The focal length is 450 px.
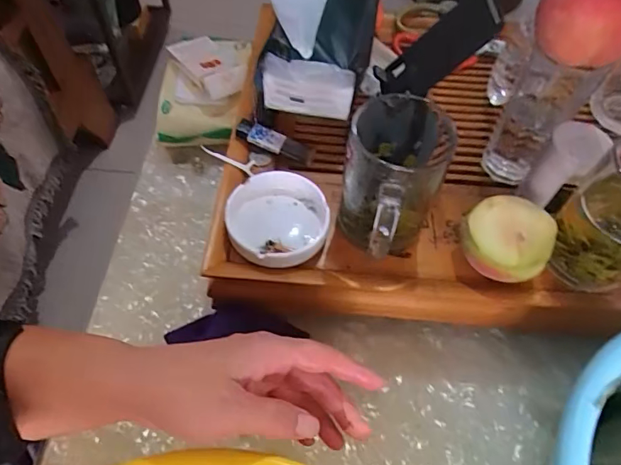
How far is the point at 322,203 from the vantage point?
0.405 meters

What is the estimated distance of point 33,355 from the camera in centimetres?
26.1

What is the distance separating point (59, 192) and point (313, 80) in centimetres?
68.0

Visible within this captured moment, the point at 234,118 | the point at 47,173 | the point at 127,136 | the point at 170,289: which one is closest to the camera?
the point at 170,289

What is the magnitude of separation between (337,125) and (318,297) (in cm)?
17.9

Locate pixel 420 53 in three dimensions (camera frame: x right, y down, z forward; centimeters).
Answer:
(9.5, -15.4, 39.1)

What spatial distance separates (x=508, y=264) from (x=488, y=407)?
13.7cm

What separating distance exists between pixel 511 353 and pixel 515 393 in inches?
1.42

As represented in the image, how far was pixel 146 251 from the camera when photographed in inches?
18.63

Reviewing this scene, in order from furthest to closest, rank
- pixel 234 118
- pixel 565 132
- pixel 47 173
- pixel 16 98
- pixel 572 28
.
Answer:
pixel 47 173
pixel 16 98
pixel 234 118
pixel 565 132
pixel 572 28

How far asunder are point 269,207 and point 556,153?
24.7 centimetres

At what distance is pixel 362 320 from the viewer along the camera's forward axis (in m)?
0.438

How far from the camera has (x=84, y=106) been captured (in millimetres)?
976

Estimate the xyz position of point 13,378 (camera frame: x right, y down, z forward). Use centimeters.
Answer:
(-16.6, 8.2, 25.4)

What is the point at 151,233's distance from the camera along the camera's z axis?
19.02 inches

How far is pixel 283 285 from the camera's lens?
0.378 metres

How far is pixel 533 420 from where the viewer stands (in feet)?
1.305

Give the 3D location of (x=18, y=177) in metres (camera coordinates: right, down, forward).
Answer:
(-0.489, -0.092, 0.762)

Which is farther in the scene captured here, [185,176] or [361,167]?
[185,176]

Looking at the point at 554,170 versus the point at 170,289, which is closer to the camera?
the point at 554,170

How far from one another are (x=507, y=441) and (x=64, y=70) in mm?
956

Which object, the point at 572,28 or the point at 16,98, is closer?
the point at 572,28

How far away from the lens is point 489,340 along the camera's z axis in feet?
1.412
